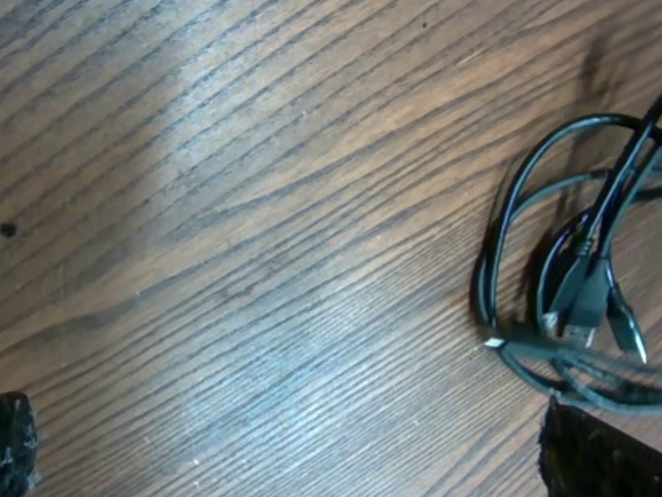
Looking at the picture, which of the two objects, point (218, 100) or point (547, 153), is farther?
point (547, 153)

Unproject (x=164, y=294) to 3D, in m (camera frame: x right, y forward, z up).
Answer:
(-0.058, 0.178, -0.016)

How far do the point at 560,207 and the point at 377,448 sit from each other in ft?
0.436

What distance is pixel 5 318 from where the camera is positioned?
0.161 m

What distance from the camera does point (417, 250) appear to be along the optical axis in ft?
0.696

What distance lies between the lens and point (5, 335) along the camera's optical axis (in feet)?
0.533

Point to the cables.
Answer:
(592, 300)

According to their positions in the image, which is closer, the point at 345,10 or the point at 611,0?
the point at 345,10

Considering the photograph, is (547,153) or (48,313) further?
(547,153)

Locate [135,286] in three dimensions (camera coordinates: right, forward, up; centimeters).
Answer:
(-6.7, 17.4, -1.3)

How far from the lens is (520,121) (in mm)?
213

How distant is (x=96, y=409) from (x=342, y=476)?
111 mm

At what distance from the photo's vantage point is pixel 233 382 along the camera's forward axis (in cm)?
19.8

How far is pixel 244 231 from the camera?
0.599ft

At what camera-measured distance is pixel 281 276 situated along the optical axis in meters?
0.193

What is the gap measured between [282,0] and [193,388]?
0.140 m

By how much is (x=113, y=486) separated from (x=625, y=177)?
24.5 centimetres

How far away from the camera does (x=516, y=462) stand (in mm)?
272
